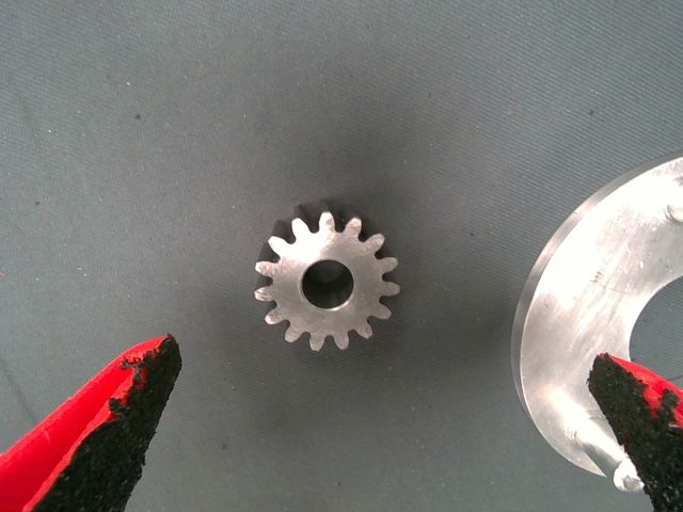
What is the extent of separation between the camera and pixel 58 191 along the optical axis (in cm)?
12.4

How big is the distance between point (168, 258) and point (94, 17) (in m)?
0.071

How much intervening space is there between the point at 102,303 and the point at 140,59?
0.251 ft

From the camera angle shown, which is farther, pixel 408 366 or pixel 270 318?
pixel 408 366

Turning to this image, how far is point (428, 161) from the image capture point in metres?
0.134

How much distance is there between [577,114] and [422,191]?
5.8cm

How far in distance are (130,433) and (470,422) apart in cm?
12.9

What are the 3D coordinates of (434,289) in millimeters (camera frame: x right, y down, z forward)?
(30, 10, 146)

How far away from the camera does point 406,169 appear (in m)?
0.134

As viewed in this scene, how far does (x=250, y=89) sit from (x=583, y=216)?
116 millimetres

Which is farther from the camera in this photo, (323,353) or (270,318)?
(323,353)

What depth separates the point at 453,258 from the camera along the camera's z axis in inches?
5.66

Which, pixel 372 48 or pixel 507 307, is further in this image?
pixel 507 307

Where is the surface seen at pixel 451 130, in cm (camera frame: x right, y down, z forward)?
(3.3, -4.2, 13.3)

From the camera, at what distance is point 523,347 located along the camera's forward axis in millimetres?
150

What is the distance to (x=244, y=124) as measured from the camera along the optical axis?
0.412ft

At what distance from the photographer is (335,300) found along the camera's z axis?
118mm

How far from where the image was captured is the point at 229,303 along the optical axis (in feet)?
0.457

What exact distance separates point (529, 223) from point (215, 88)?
111mm

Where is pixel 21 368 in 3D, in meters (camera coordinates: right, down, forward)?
(-0.109, 0.036, 0.137)

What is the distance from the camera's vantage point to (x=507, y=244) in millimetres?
145
